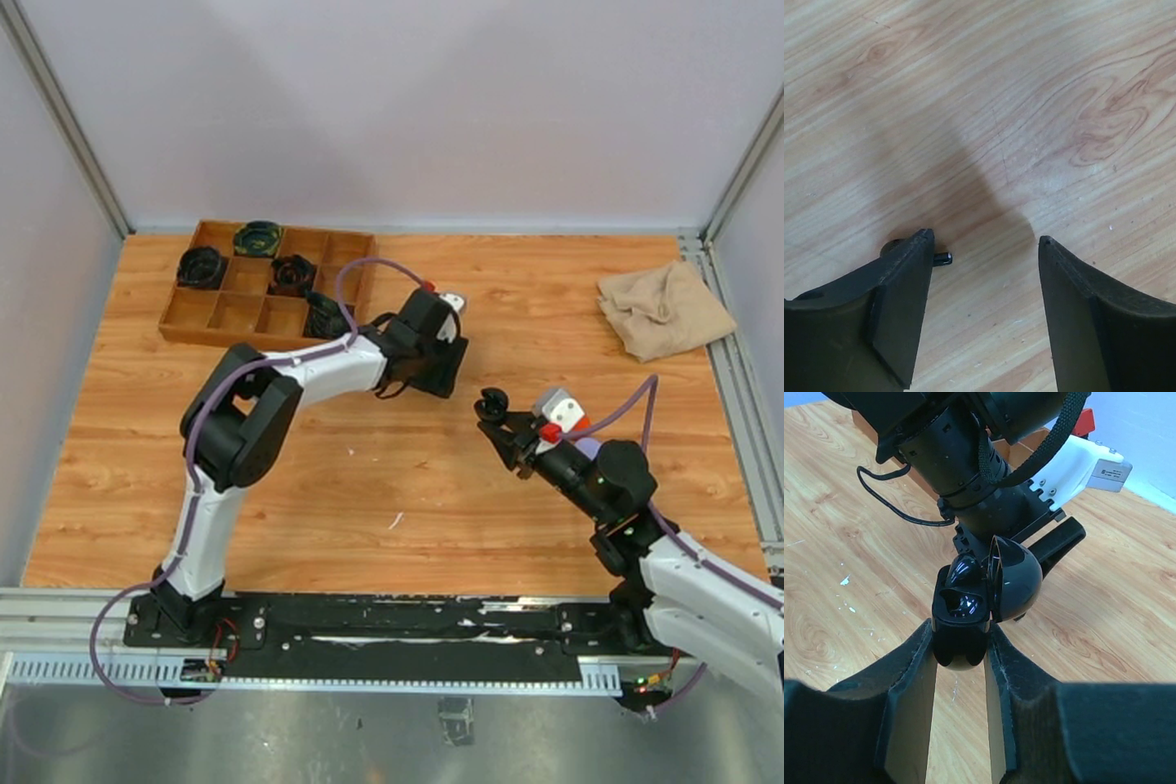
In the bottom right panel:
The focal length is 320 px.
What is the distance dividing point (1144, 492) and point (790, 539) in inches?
22.38

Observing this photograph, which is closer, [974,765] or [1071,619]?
[974,765]

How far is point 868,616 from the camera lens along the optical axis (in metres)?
0.33

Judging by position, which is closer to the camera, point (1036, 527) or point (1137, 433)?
point (1036, 527)

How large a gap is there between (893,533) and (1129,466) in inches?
11.30

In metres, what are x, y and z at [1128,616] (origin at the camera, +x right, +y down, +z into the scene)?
(0.173, 0.033, 0.371)

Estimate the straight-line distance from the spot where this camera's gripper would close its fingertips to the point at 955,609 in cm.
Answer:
3.8

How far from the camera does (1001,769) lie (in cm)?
7.3

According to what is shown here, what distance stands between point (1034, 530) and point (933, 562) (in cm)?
16.7

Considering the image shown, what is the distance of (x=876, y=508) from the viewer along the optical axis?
0.45 m

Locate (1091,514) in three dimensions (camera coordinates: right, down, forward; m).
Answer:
(0.175, -0.116, 0.499)

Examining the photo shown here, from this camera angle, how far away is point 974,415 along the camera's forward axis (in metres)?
0.20

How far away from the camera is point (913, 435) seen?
195mm

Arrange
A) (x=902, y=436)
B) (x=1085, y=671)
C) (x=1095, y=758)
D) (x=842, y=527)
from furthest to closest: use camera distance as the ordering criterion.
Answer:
(x=842, y=527)
(x=1085, y=671)
(x=902, y=436)
(x=1095, y=758)

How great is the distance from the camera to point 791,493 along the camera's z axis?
449 mm

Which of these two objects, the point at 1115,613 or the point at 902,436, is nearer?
the point at 902,436

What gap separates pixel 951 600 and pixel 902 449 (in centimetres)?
13.4

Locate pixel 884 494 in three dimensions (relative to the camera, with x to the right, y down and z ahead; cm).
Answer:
(-14.4, -14.0, 47.1)

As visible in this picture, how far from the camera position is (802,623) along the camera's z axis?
31.5 cm

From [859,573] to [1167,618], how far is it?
366mm

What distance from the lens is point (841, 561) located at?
1.230ft

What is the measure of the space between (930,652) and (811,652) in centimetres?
23.3

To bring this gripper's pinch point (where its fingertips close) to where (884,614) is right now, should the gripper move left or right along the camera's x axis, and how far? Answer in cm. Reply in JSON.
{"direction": "left", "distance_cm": 9.3}

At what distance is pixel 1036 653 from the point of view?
32.5 cm

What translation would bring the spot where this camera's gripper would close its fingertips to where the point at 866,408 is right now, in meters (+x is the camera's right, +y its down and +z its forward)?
(-0.053, -0.117, 0.022)

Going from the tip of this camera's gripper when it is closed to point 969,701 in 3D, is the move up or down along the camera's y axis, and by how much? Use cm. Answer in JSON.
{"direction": "down", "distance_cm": 8.3}

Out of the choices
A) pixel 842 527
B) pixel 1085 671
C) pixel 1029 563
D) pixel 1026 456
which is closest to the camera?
pixel 1029 563
